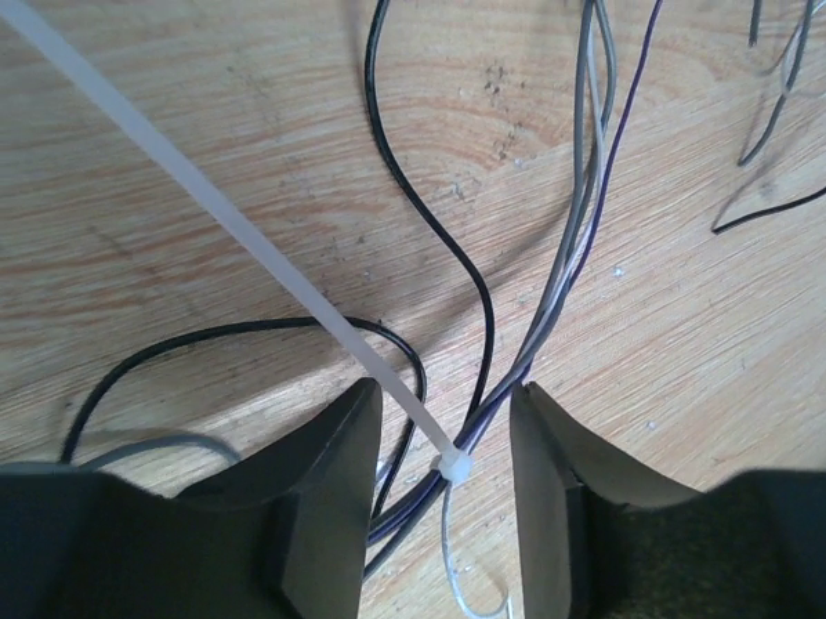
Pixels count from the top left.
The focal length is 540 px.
the pale straight strip at [47, 37] L/R of the gripper: left
forward gap from the jaw tips along the approach axis to the pale straight strip at [47, 37]: 3 cm
